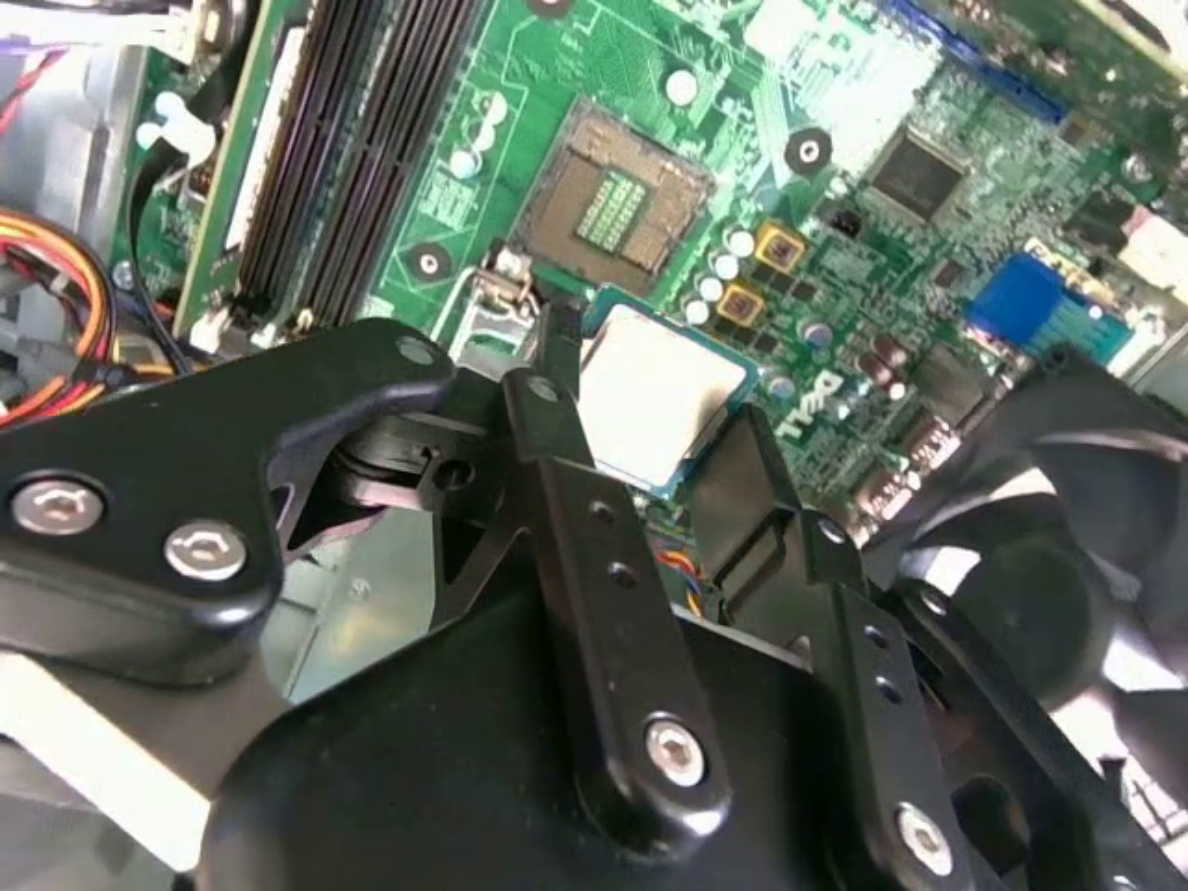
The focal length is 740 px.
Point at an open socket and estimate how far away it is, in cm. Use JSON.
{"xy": [613, 203], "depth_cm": 19.6}
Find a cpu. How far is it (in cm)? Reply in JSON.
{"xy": [650, 394], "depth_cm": 14.8}
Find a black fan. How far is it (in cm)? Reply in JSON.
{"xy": [1068, 559], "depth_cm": 13.9}
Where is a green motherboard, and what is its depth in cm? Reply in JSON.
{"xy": [873, 279], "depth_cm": 20.9}
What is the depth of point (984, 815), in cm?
9.4
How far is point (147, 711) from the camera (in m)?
0.06
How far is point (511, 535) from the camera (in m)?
0.09
